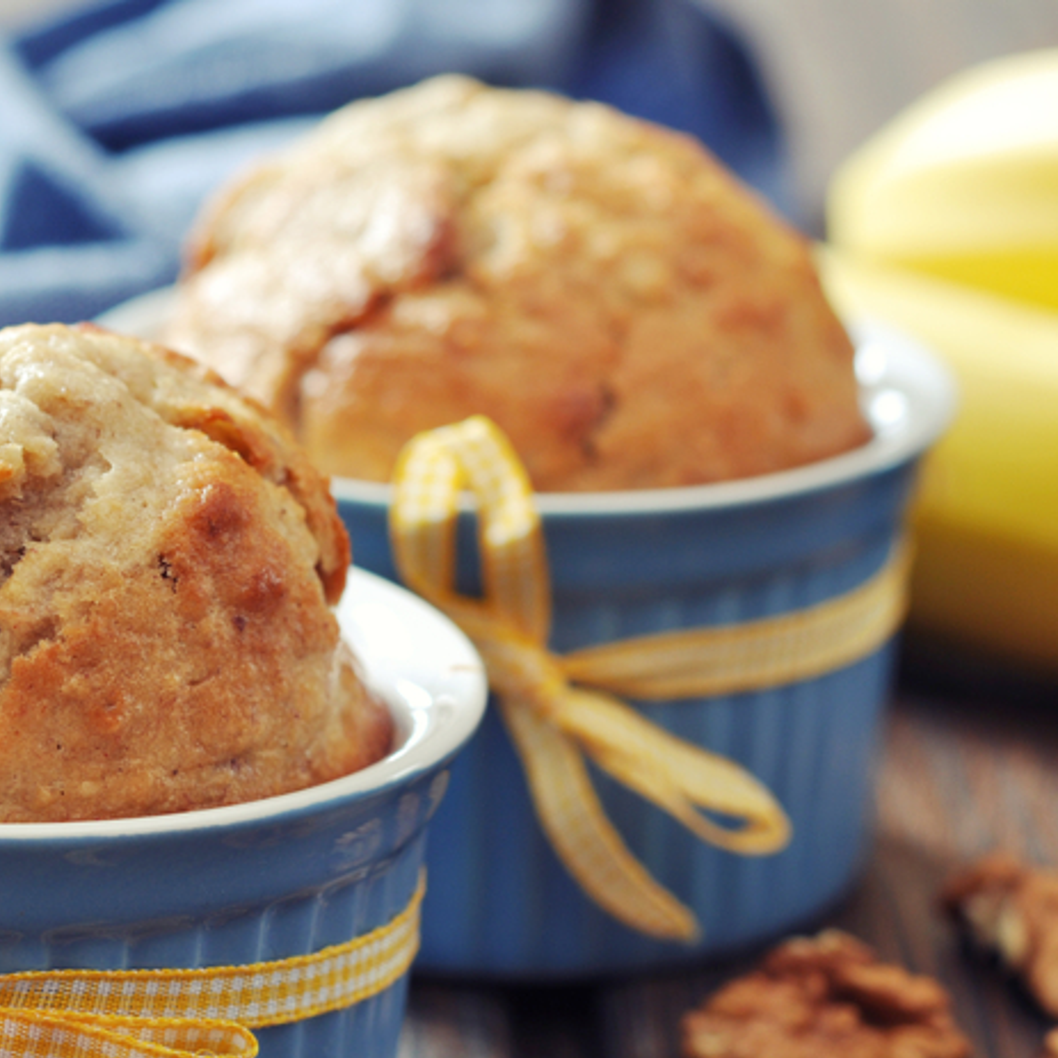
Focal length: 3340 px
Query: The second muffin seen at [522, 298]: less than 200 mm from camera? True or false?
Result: false
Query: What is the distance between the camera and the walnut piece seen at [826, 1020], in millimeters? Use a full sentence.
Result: Along the camera's viewing axis, the walnut piece seen at [826, 1020] is 351 mm out.
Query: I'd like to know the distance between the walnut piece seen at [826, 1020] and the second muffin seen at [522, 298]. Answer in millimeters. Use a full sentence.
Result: The 3D distance between the walnut piece seen at [826, 1020] and the second muffin seen at [522, 298] comes to 83 mm.
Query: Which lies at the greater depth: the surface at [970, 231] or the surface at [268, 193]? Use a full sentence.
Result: Of the surface at [970, 231] and the surface at [268, 193], the one sitting further away is the surface at [970, 231].
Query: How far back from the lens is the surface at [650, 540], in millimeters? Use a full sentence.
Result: From the look of it, the surface at [650, 540] is 349 mm from the camera.
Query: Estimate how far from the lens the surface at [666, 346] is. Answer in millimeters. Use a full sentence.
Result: Relative to the camera, the surface at [666, 346] sits at a depth of 359 mm.
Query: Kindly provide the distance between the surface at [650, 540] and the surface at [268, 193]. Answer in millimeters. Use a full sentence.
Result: The distance of the surface at [650, 540] from the surface at [268, 193] is about 69 mm.
